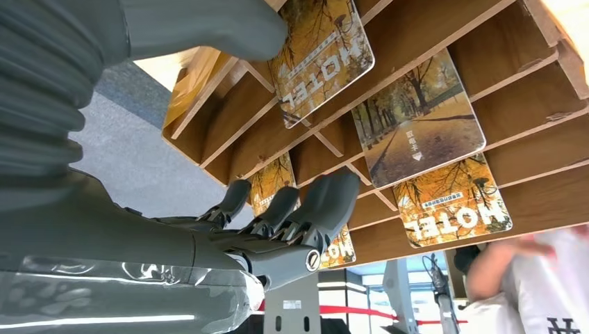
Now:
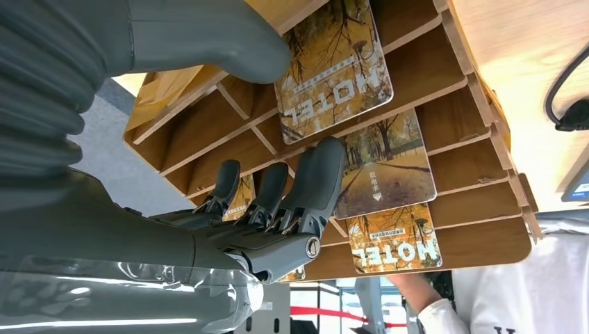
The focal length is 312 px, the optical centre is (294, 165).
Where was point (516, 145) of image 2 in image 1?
hidden
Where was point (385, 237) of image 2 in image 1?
[440, 204]
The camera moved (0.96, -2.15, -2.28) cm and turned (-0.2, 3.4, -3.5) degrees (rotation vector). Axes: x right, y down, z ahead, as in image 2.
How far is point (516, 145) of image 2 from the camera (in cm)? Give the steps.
Match in image 1: hidden, so can't triangulate
Depth: about 34.2 cm
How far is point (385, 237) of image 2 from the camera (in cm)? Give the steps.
Match in image 1: (440, 204)
Lens distortion: small
With the camera's turn undone = (440, 204) rotated by (0.2, -3.4, 3.5) degrees = (415, 210)
Shift in x = 415 - 385 = 30 px
Pixels from centre = 415 - 294 = 121 px
Depth = (focal length * move right - pixels from centre * move ahead) / shift = (312 * 0.96 - 121 * (-2.28)) / 30 = (299.52 - (-275.88)) / 30 = 575.4 / 30 = 19.2 cm
